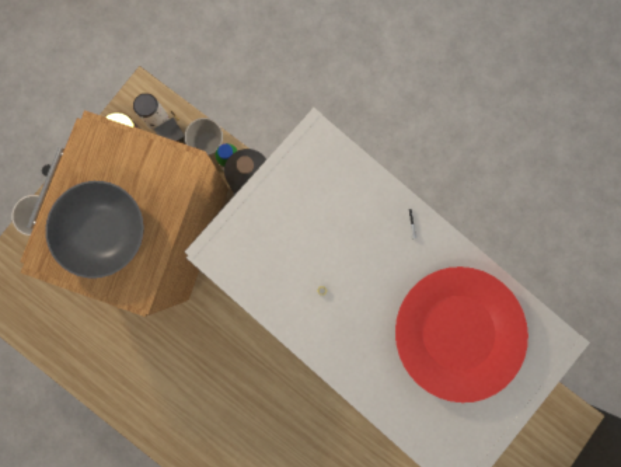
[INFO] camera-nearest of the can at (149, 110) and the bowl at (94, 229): the bowl
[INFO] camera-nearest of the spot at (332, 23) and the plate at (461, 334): the plate at (461, 334)
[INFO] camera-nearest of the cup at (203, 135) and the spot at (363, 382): the spot at (363, 382)
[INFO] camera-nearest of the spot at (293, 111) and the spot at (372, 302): the spot at (372, 302)
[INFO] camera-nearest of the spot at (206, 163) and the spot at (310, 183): the spot at (310, 183)
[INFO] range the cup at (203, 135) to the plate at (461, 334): 0.890 m
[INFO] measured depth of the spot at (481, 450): 0.670 m
